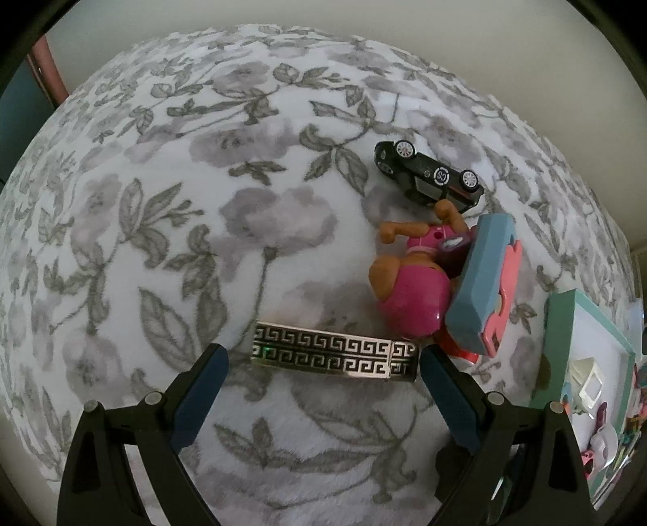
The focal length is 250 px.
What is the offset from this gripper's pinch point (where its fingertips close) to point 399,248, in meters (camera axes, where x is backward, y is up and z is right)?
(-0.010, 0.052, 0.045)

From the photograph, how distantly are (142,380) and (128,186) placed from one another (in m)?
0.139

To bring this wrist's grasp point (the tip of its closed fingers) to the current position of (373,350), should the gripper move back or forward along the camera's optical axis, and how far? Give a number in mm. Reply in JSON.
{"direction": "back", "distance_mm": 21}

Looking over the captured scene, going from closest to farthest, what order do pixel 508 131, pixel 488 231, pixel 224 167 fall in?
pixel 488 231
pixel 224 167
pixel 508 131

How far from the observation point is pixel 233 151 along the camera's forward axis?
0.149 m

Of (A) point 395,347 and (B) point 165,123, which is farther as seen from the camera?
(B) point 165,123

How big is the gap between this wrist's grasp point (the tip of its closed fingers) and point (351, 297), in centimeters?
2.9

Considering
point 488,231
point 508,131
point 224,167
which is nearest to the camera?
point 488,231

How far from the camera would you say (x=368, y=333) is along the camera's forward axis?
0.126 metres

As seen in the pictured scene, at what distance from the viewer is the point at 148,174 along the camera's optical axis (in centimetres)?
14.0

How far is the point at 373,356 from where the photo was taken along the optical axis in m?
0.109

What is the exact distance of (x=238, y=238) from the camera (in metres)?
0.134

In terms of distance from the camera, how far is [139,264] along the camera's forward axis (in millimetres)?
124

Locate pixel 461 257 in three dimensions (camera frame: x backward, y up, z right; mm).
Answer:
(-107, 10, 67)

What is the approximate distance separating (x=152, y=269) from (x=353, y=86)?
22.6 cm

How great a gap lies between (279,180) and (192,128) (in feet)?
0.329

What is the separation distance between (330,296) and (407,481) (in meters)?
0.123

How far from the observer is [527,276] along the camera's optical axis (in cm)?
14.5

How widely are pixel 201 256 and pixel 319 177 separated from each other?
86mm

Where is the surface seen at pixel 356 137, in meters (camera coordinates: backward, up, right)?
(-0.160, 0.103, 0.024)

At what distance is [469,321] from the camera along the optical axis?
0.278ft

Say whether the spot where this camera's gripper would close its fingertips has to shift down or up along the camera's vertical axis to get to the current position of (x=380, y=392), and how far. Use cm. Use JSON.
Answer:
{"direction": "down", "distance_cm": 2.5}

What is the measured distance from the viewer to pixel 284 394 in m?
0.115

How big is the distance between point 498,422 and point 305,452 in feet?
0.313

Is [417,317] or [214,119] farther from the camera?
[214,119]

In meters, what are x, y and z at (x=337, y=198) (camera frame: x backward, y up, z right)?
(-0.146, 0.048, 0.009)
